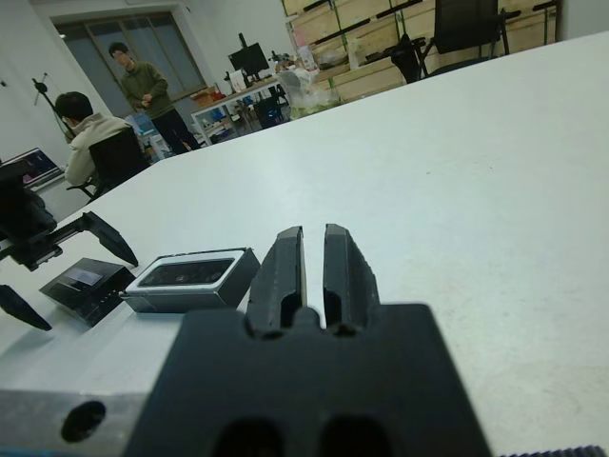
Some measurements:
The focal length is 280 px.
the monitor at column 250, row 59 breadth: 0.39m
